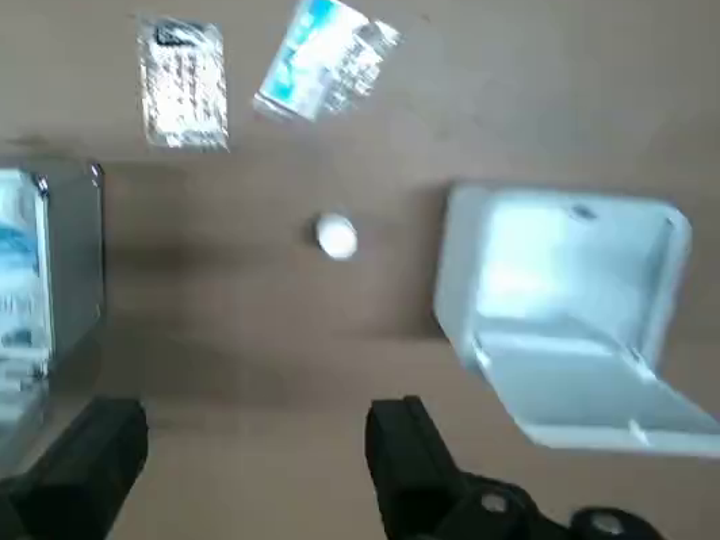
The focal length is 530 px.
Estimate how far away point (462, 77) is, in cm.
47.6
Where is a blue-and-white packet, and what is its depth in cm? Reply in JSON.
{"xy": [326, 54], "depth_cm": 47.4}
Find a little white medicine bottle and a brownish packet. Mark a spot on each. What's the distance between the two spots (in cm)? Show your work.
Little white medicine bottle: at (337, 236), depth: about 45.5 cm
Brownish packet: at (186, 83), depth: about 48.2 cm
Offset in the image plane: about 19.7 cm
Depth offset = 48.2 - 45.5 = 2.7 cm
Straight-line distance = sqrt(offset in the image plane^2 + depth offset^2) = sqrt(19.7^2 + 2.7^2) = 19.9 cm
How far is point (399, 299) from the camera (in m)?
0.53
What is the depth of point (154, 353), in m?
0.55
